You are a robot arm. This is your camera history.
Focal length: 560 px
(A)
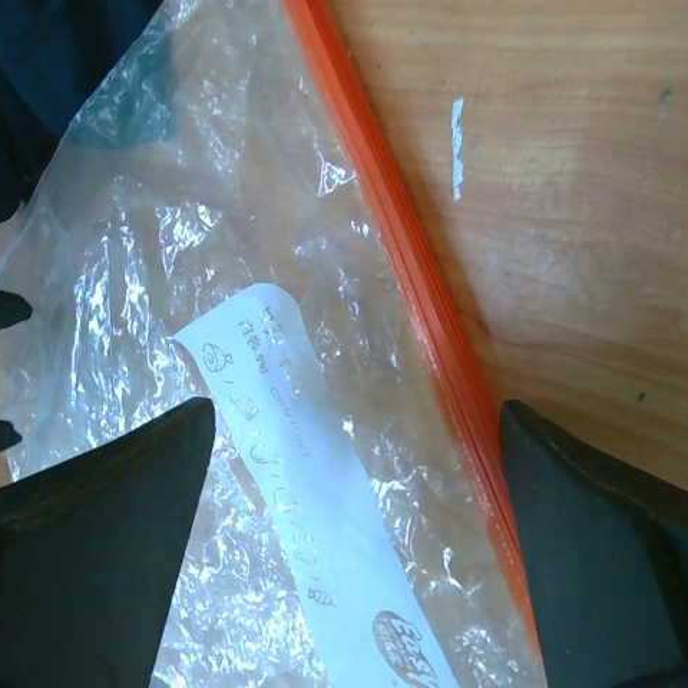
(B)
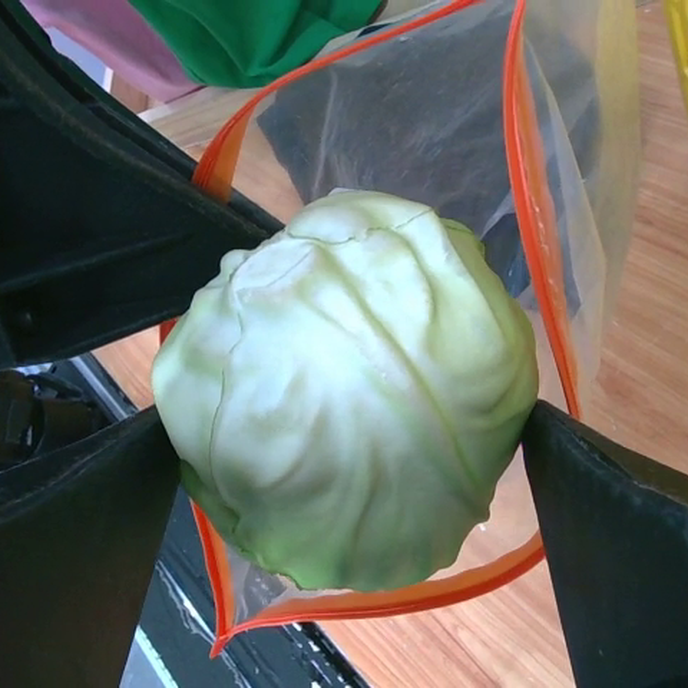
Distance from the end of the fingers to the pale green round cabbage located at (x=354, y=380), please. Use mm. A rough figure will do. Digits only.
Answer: 47
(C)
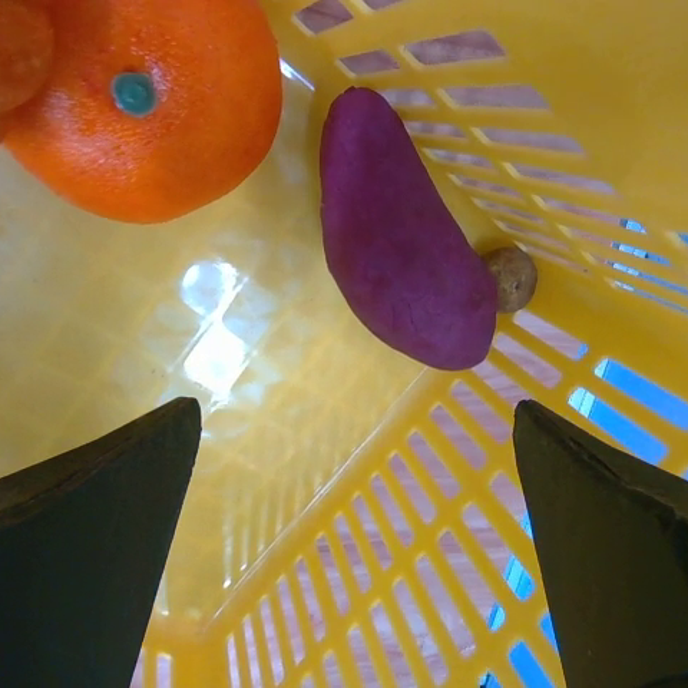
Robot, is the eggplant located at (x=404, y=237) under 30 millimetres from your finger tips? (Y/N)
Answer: N
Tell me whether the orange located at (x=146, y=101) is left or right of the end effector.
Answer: left
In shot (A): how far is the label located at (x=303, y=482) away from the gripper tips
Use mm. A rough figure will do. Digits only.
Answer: 71
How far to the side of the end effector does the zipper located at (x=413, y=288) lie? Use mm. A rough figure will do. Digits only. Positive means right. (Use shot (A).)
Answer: 16
